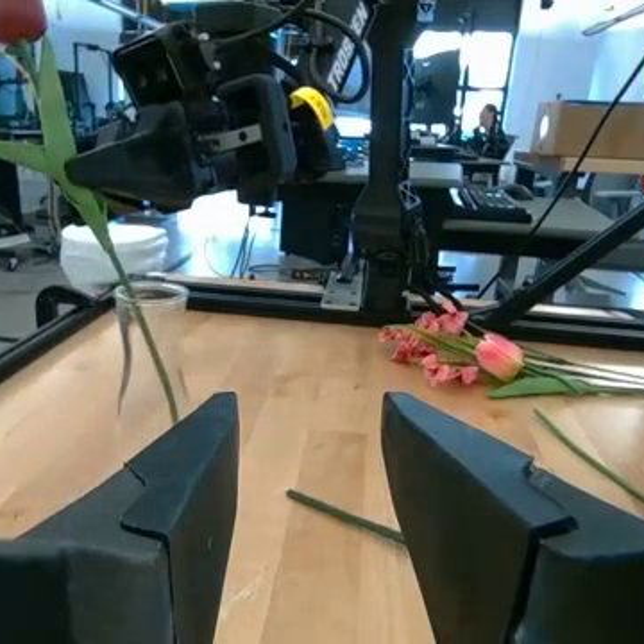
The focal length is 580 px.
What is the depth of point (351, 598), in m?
0.326
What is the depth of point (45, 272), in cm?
481.2
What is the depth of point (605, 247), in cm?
70.0
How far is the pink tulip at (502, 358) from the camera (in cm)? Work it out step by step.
Real span ≈ 4.7 cm
Edge pixels: (480, 344), (520, 371)
Span in the image = √((520 − 480)² + (371 − 344)²) = 48 px
Depth = focal length × real span / span in the image = 580 × 4.7 / 48 = 56.8 cm
